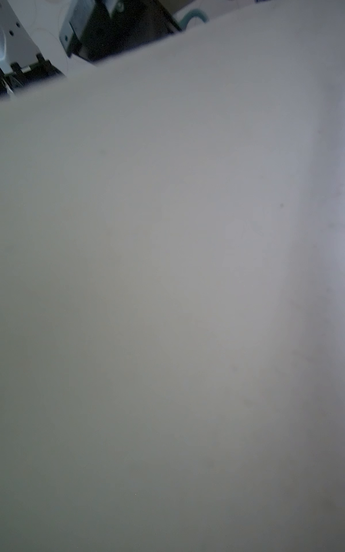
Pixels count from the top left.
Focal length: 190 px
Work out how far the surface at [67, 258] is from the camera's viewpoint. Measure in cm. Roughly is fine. The surface at [67, 258] has a depth from the camera of 10 cm.
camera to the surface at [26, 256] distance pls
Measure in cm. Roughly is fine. The distance between the camera and the surface at [26, 256] comes out to 7 cm.
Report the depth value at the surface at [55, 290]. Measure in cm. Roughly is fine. The distance between the lens and the surface at [55, 290] is 9 cm.
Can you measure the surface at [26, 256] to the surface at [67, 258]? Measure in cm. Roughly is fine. The estimated distance from the surface at [67, 258] to the surface at [26, 256] is 3 cm.
